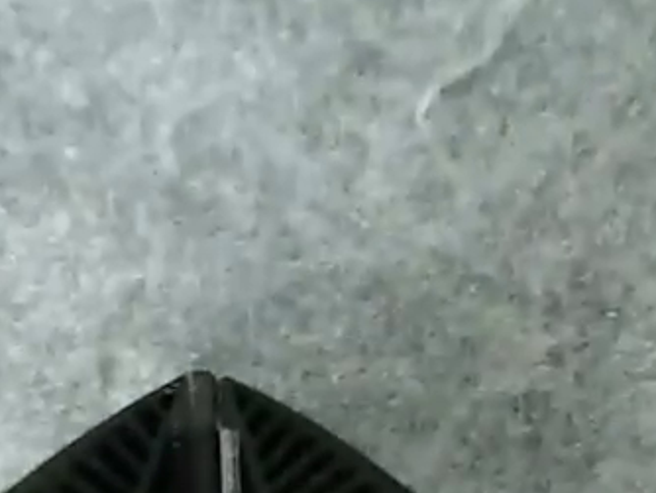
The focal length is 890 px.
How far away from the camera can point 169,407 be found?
11.5 cm

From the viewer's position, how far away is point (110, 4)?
0.109 meters

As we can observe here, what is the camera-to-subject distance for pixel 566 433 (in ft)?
0.436

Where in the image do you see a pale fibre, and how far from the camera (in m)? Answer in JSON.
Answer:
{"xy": [482, 52], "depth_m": 0.117}

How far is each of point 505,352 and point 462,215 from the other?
21 mm

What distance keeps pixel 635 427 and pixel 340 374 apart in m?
0.044

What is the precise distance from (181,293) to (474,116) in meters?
0.045

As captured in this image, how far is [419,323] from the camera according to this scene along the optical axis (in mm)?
125

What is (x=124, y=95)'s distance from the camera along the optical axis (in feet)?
0.365

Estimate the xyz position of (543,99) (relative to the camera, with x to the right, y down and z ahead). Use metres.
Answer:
(0.028, -0.019, 0.120)

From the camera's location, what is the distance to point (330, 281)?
122mm

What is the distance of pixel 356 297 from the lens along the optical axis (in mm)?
123

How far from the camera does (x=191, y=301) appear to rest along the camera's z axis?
4.70 inches

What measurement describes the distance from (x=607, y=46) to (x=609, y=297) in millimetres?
34

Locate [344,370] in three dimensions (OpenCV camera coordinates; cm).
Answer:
(0.2, 1.7, 12.5)
